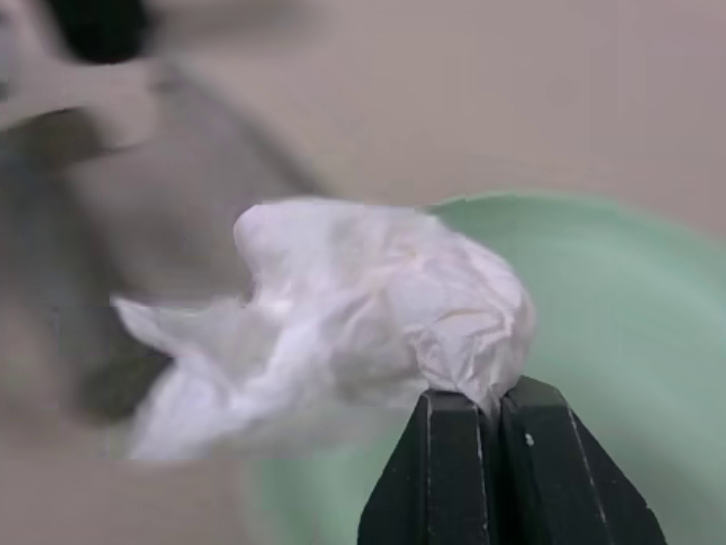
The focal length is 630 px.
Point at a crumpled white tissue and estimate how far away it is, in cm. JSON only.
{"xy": [331, 339], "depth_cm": 10.5}
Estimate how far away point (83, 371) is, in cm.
18.9
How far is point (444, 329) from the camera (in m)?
0.098
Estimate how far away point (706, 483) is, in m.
0.203
